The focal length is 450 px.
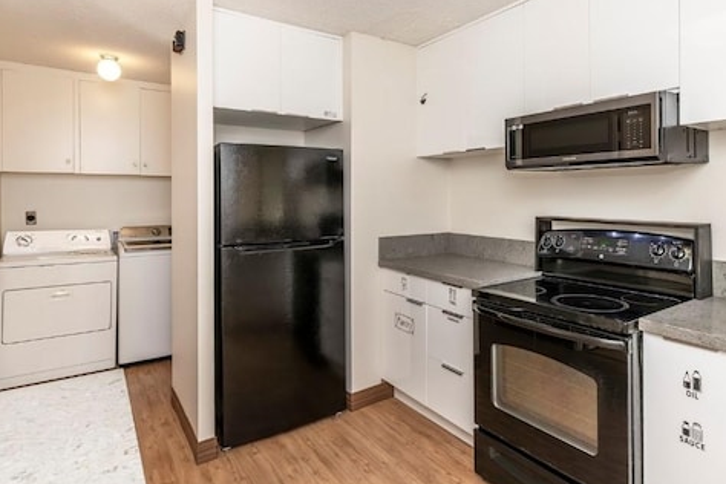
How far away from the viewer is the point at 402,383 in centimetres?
279

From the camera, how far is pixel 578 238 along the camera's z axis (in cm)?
229

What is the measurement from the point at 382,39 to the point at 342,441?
2387 millimetres

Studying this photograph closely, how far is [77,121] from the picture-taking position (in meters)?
3.66

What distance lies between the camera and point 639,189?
2067 millimetres

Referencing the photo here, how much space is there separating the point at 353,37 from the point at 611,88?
1.53m

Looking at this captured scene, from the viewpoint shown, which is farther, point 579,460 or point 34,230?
point 34,230

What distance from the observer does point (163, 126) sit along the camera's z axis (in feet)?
13.0

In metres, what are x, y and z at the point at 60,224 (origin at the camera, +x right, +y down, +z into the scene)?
(-2.48, -0.16, 3.91)

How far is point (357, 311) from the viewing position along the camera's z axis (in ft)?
9.40

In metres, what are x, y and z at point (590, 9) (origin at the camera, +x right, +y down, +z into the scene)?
(1.02, -1.04, 1.90)

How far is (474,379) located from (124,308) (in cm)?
275

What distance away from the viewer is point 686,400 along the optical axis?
144cm

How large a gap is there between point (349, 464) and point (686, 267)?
1.80 metres

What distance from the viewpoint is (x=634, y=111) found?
1675 mm

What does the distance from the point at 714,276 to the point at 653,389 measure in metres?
0.66

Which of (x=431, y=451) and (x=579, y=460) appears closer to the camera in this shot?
(x=579, y=460)

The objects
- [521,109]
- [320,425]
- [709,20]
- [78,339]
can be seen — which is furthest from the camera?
[78,339]

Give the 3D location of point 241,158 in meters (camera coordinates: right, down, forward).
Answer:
(-0.63, -0.44, 2.39)

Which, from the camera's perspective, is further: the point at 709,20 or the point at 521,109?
the point at 521,109

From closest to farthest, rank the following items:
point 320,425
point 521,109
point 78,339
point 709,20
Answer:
point 709,20
point 521,109
point 320,425
point 78,339

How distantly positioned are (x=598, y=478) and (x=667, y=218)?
3.74ft

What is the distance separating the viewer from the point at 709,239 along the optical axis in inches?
71.5
